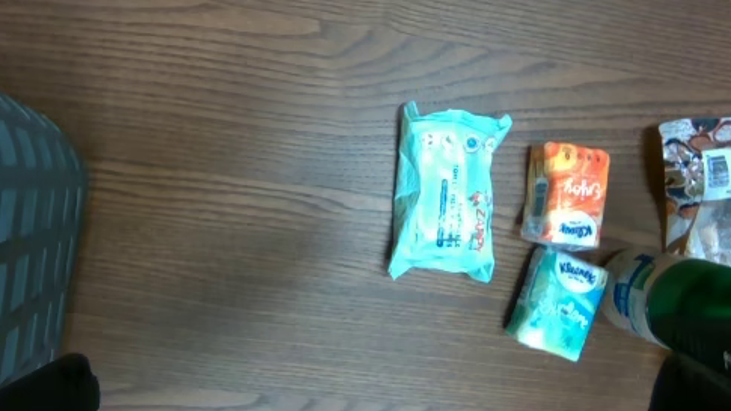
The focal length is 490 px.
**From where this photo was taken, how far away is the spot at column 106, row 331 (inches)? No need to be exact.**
14

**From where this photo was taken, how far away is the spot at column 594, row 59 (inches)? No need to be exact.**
16

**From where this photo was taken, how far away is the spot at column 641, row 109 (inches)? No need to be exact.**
16

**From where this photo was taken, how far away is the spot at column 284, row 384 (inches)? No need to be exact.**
15

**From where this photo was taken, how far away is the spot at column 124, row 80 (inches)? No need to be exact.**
14

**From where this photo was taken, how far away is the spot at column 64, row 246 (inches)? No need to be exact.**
11

